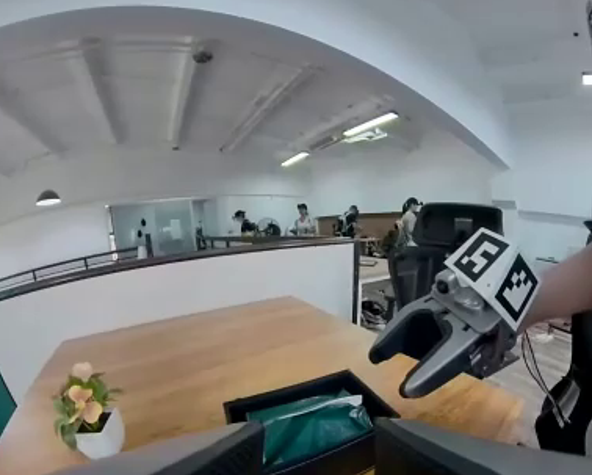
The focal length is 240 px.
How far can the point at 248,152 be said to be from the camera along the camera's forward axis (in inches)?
227.40

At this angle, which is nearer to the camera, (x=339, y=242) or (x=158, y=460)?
(x=158, y=460)

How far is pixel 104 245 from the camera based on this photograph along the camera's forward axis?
464.9 cm

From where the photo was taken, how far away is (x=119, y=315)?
0.785m

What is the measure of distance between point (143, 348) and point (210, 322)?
260 mm

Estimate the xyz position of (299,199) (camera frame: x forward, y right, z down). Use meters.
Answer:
(6.250, 0.096, -0.977)

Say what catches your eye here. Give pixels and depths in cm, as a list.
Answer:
- black rectangular box (295,472): 16.5 cm

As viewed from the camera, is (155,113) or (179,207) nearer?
(155,113)

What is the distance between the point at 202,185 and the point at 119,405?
5.734 meters

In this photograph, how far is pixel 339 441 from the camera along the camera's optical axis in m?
0.197

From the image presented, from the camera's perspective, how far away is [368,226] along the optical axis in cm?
492.0

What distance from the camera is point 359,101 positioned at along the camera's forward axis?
4131mm

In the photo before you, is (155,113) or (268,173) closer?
(155,113)

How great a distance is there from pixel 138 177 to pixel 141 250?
1.605 metres

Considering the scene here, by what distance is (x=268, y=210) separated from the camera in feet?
19.410

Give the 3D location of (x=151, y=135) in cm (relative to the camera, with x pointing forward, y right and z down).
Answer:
(503.1, -323.8, -243.1)

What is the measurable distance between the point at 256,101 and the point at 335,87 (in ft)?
4.704

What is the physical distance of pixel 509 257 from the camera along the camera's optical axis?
16.9 cm
